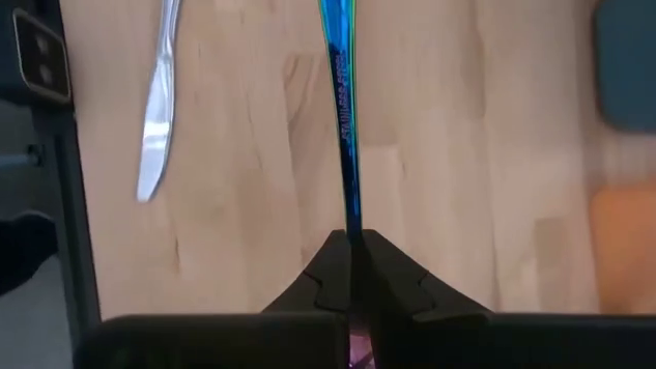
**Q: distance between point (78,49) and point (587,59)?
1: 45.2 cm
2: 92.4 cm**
1

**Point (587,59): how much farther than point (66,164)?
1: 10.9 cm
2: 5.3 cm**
1

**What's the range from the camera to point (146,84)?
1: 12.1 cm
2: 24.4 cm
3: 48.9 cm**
2

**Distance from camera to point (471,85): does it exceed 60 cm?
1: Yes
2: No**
2

